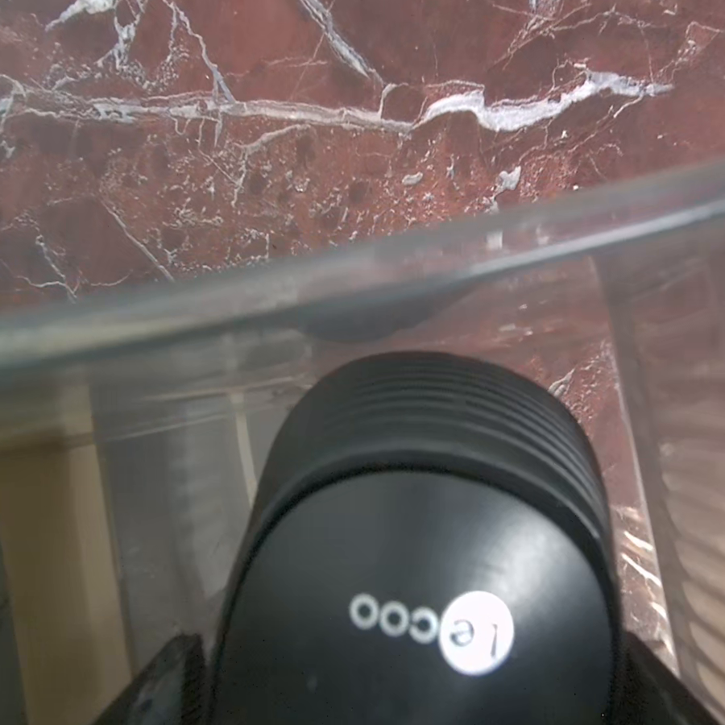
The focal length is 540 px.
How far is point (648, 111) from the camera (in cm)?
24.9
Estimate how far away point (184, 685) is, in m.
0.09
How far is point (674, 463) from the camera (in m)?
0.24
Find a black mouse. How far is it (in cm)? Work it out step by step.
Position in the image: (423, 507)
Edges: (226, 593), (619, 593)
Apparent span = 619 - 226 = 393 px
Actual span ≈ 5.8 cm
Depth = focal length * actual span / apparent span = 540 * 5.8 / 393 = 8.0 cm
